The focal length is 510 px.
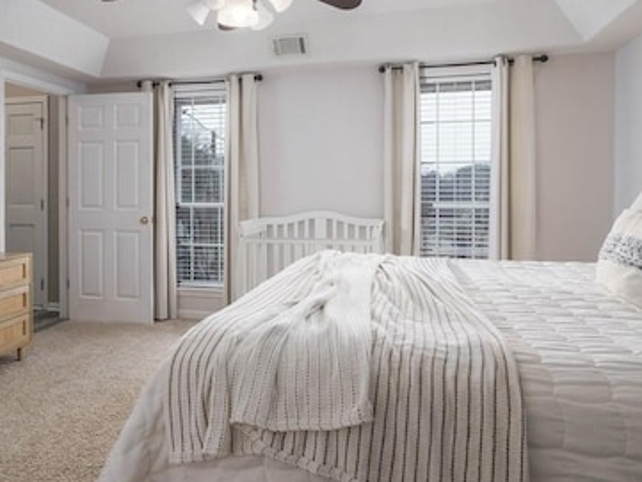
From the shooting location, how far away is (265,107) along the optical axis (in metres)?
4.54

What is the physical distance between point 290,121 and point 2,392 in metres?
3.03

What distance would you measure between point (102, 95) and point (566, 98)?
3932 mm

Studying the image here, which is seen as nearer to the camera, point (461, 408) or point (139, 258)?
point (461, 408)

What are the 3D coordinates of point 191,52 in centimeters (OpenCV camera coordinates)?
(-113, -164, 422)

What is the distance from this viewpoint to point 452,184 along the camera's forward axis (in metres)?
4.49

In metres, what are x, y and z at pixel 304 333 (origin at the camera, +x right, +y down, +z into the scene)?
(-0.05, 0.24, 1.40)

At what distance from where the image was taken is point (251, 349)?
1326 mm

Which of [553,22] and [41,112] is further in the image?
[41,112]

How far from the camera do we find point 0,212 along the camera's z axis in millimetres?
3744

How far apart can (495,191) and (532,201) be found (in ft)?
0.91

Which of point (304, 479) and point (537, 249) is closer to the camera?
point (304, 479)

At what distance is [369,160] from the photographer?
14.7 feet

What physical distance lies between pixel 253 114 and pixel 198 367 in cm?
348

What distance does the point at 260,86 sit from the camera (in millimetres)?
4518

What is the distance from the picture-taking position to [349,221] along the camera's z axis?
14.6ft

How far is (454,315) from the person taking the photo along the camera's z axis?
5.53 ft

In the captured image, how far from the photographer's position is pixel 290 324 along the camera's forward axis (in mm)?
1449

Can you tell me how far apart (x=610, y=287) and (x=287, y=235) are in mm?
2808

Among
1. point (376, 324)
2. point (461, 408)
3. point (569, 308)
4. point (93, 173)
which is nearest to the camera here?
point (461, 408)

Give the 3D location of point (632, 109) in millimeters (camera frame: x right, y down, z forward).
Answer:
(2171, -953, 3897)

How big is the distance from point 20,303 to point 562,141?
427cm

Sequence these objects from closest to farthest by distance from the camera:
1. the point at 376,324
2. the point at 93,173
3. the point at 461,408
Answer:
the point at 461,408
the point at 376,324
the point at 93,173
